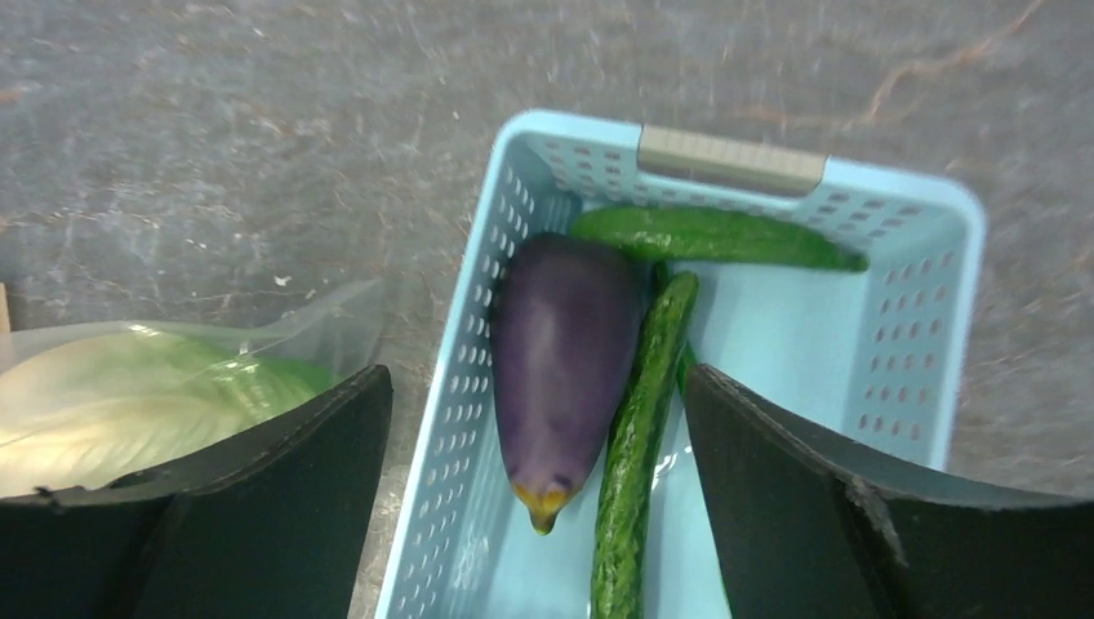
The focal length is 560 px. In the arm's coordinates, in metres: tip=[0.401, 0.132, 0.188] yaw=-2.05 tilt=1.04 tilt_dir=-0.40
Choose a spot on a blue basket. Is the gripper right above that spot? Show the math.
Blue basket: at (841, 342)
Going straight down, the gripper lands at: (575, 383)
Gap right in the picture ≈ 0.141 m
Gap up in the picture ≈ 0.022 m
Picture right, in the arm's axes = (cos(yaw), sin(yaw)) = (cos(-2.05), sin(-2.05)) = (-0.461, -0.887)
Picture up, in the arm's axes = (-sin(yaw), cos(yaw)) = (0.887, -0.461)
Move = gap right · picture right + gap up · picture up = 0.141 · (-0.461, -0.887) + 0.022 · (0.887, -0.461) = (-0.045, -0.135) m
Target = tip + move = (0.401, 0.132) + (-0.045, -0.135) = (0.356, -0.003) m
Length of the move = √((-0.045)² + (-0.135)²) = 0.142 m
Lined up (within 0.02 m)? 0.142 ≥ 0.02, so no
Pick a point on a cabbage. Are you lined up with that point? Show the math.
Cabbage: at (127, 399)
Going straight down, the gripper lands at: (575, 383)
Gap right in the picture ≈ -0.171 m
Gap up in the picture ≈ -0.007 m
Picture right, in the arm's axes = (cos(yaw), sin(yaw)) = (cos(-2.05), sin(-2.05)) = (-0.461, -0.887)
Picture up, in the arm's axes = (-sin(yaw), cos(yaw)) = (0.887, -0.461)
Move = gap right · picture right + gap up · picture up = -0.171 · (-0.461, -0.887) + (-0.007) · (0.887, -0.461) = (0.073, 0.155) m
Target = tip + move = (0.401, 0.132) + (0.073, 0.155) = (0.474, 0.287) m
Length of the move = √(0.073² + 0.155²) = 0.171 m
Lined up (within 0.02 m)? 0.171 ≥ 0.02, so no
